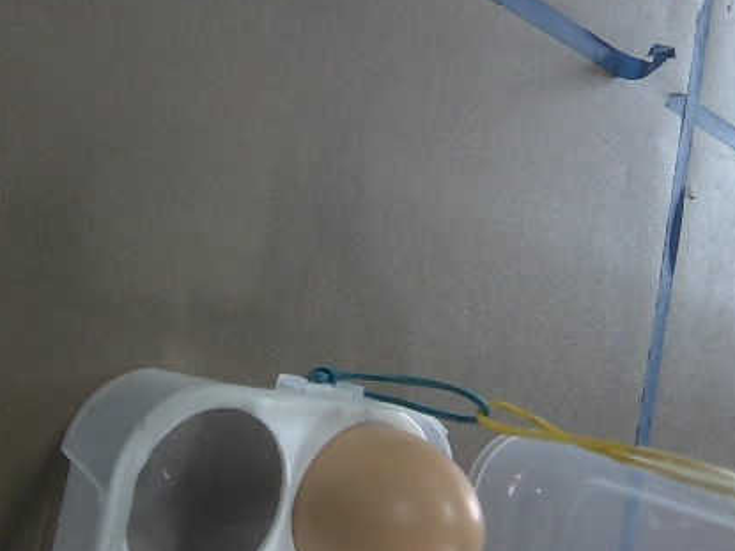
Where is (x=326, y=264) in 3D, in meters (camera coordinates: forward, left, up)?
(0.244, 0.012, 0.003)

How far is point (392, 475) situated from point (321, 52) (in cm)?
12.0

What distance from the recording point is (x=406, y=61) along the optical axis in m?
0.260

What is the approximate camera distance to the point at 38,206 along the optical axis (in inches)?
7.17

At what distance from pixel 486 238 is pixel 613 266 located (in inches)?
3.27

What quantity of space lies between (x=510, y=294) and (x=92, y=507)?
0.177 m

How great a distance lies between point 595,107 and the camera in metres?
0.335

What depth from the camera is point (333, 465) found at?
0.664 feet

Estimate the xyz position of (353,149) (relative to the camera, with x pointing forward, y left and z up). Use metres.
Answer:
(0.247, 0.004, 0.038)

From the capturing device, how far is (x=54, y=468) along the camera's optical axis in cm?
19.0

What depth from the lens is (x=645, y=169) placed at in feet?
1.191

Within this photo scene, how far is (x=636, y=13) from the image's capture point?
350mm

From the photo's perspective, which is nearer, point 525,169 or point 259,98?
point 259,98

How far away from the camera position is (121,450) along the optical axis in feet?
0.563

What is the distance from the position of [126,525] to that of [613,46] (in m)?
0.268

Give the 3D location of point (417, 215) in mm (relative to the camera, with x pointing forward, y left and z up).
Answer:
(269, -16, 20)

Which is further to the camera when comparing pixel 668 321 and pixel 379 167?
pixel 668 321

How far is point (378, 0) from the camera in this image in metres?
0.250

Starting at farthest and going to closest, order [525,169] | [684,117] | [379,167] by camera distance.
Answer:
1. [684,117]
2. [525,169]
3. [379,167]

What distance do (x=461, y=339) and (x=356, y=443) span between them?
90 mm

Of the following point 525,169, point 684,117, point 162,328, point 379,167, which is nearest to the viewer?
point 162,328

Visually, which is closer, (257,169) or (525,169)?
(257,169)

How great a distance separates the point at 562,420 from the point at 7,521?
8.54 inches
